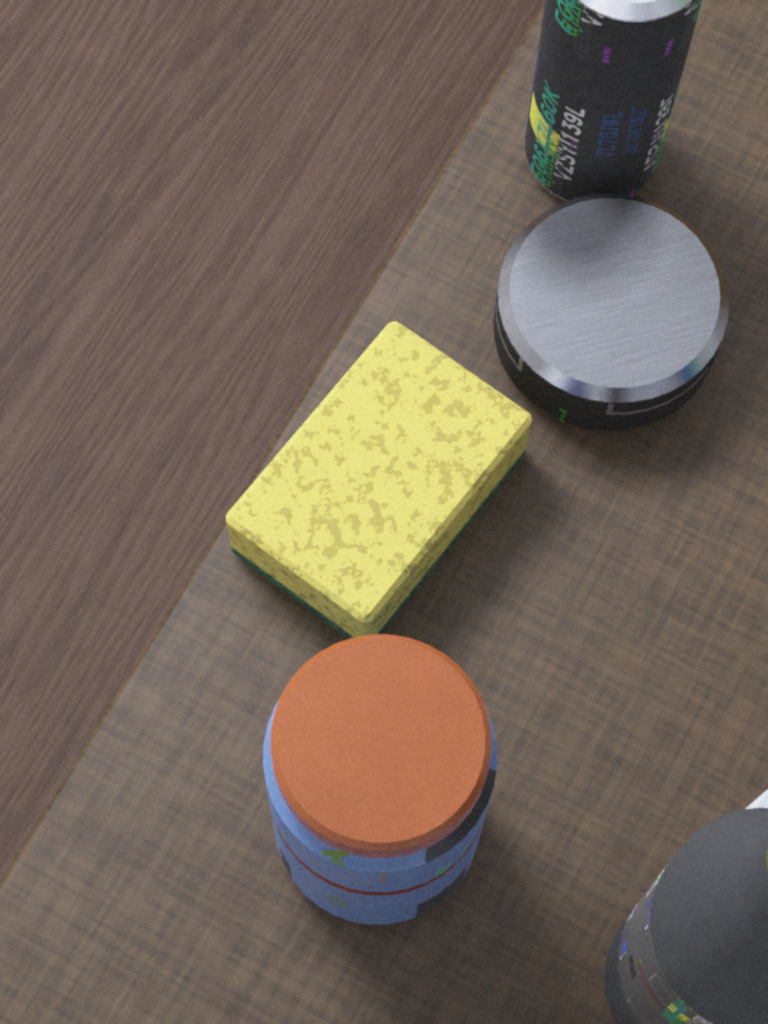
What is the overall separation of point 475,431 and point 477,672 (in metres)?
0.086

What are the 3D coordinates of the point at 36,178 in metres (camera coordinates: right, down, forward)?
(-0.259, -0.249, 1.528)

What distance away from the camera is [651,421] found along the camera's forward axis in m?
0.760

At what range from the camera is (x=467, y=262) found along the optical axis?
78.9 centimetres

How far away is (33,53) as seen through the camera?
5.136 ft

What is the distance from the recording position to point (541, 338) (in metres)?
0.740

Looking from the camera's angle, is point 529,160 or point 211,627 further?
point 529,160

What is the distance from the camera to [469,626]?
73.8 cm

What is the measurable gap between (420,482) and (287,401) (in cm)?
75.4

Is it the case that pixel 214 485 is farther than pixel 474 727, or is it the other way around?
pixel 214 485

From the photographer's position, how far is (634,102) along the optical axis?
0.724 metres

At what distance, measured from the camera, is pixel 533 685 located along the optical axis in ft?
2.398

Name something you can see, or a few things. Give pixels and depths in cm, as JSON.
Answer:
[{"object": "can", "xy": [609, 312], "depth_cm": 74.4}]

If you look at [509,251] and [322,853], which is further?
[509,251]

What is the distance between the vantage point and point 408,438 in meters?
0.726

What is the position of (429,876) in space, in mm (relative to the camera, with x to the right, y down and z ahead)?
(14, 112, 630)

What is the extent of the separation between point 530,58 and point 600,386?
16.4cm

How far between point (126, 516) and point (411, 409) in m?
0.731
